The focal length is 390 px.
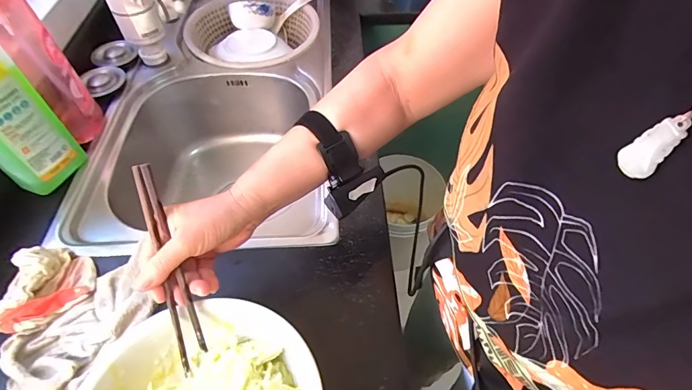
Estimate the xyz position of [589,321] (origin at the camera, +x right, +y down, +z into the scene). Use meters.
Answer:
(0.120, 0.062, 0.189)

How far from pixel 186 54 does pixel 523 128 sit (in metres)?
0.689

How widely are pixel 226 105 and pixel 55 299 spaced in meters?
0.502

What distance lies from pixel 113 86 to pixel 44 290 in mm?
374

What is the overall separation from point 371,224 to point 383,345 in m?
0.302

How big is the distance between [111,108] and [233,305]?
0.434 m

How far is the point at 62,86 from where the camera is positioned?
0.568 m

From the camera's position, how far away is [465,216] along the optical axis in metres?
0.290

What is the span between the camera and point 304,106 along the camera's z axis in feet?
2.584

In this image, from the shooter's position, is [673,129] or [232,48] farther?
[232,48]

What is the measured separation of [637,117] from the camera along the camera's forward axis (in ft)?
0.545

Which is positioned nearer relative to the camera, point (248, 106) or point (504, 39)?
point (504, 39)

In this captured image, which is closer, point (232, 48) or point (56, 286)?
point (56, 286)

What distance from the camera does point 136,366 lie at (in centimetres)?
37.9

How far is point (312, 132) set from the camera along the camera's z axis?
15.41 inches

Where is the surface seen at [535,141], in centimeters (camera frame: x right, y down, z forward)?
(10.5, -3.0, 21.2)

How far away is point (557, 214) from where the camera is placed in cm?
20.8

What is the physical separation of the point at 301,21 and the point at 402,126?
2.007 feet

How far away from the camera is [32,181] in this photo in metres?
0.528

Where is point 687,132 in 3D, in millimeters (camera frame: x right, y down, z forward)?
(135, -25, 150)

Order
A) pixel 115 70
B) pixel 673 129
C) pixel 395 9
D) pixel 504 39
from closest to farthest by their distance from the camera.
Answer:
pixel 673 129 → pixel 504 39 → pixel 115 70 → pixel 395 9

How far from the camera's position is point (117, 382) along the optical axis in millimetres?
365

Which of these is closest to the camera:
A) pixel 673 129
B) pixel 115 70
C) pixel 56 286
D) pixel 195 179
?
pixel 673 129
